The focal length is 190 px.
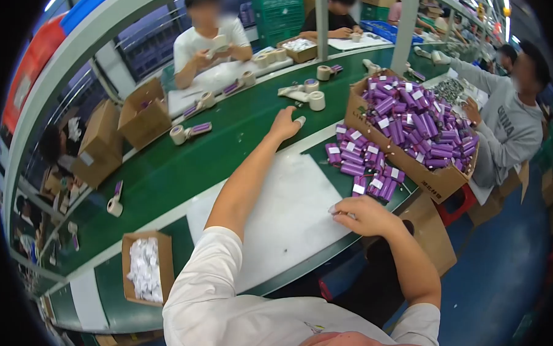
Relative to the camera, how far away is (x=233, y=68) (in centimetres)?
85.8

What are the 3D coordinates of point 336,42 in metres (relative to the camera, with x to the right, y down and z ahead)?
(0.386, -0.855, 0.972)

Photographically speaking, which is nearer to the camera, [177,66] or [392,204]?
[392,204]

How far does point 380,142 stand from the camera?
456mm

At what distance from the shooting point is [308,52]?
82.1cm

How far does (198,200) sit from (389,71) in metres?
0.737

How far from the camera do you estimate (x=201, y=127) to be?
2.193 ft

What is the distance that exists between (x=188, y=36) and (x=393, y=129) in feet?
3.478

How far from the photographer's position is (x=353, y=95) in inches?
17.92

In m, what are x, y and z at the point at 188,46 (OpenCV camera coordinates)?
(-0.494, -0.685, 0.773)

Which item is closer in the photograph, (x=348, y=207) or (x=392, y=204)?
(x=348, y=207)

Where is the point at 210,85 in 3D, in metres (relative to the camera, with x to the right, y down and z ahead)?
(-0.333, -0.430, 0.819)

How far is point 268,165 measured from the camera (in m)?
0.475

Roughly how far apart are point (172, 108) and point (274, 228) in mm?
737

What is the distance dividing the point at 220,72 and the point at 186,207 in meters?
0.723

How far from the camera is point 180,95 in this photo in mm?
796

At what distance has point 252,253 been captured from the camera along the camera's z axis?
1.358ft

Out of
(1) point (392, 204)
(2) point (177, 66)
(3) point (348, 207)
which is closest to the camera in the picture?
(3) point (348, 207)

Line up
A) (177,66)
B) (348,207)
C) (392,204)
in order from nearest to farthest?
1. (348,207)
2. (392,204)
3. (177,66)

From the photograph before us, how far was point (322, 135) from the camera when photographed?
0.582m

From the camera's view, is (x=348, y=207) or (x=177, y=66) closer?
(x=348, y=207)

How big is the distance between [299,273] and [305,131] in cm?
44.2

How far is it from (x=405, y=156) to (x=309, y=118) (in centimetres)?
35.0
